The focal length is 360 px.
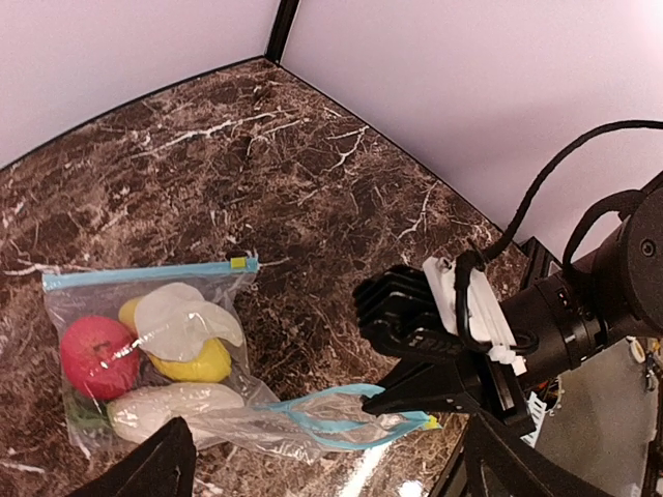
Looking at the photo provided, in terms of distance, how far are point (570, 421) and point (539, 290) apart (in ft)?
1.473

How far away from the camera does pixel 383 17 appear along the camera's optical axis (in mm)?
588

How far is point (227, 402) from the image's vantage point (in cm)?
27.7

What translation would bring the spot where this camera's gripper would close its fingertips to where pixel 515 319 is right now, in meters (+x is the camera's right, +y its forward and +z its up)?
(0.105, 0.083, 0.015)

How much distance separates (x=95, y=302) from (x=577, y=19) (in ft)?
2.506

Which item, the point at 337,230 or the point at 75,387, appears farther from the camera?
the point at 337,230

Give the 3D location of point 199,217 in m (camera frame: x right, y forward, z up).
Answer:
(-0.158, 0.436, 0.041)

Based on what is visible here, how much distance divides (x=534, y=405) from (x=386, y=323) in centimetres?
46.5

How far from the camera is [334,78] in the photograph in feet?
2.420

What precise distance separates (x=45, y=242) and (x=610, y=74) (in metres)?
0.852

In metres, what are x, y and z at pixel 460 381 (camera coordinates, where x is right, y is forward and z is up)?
(0.073, 0.169, -0.069)

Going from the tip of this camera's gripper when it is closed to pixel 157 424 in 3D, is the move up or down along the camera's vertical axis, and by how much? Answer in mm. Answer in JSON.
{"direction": "down", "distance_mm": 89}

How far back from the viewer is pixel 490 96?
55.7 centimetres

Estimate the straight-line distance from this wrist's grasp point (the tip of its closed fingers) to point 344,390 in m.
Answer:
0.125

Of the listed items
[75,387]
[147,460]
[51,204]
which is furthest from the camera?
[51,204]

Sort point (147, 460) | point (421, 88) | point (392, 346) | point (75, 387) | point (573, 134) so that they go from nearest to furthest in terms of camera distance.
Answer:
point (147, 460), point (392, 346), point (75, 387), point (573, 134), point (421, 88)

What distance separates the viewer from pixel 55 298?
283mm

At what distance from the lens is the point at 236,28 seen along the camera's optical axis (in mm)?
621

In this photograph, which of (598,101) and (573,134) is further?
(573,134)

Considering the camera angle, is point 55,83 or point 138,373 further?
point 55,83

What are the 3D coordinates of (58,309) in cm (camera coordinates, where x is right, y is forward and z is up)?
(-26.2, 28.3, -5.9)

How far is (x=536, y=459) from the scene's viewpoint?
0.198 feet

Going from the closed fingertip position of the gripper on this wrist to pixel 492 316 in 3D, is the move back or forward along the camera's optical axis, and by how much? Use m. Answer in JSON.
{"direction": "forward", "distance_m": 0.049}

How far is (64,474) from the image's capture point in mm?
227

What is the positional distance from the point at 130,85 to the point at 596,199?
86.6cm

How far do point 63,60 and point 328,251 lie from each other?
1.593ft

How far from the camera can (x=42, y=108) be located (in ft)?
1.282
